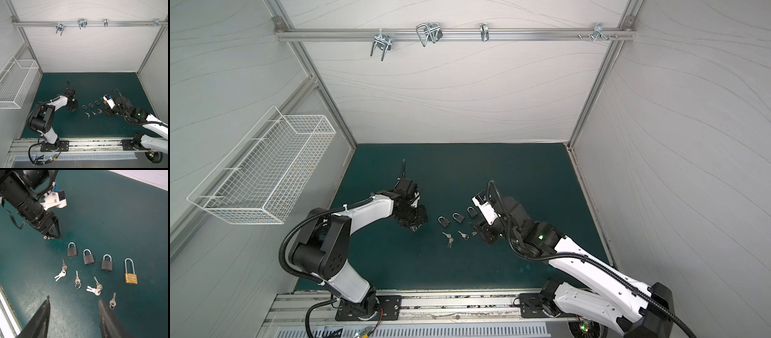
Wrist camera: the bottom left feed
What forward distance along the gripper's pointing direction separates the fingertips from the small key at (113, 300)?
(a) 195 millimetres (b) 111 millimetres
(b)
Left or right: which way must the jaws travel to line up with the small key at (113, 300)?
(a) left (b) right
(b)
Is the brass padlock at (130, 278) within a radius of 130 millimetres around the gripper fingertips?
(a) No (b) Yes
(a)
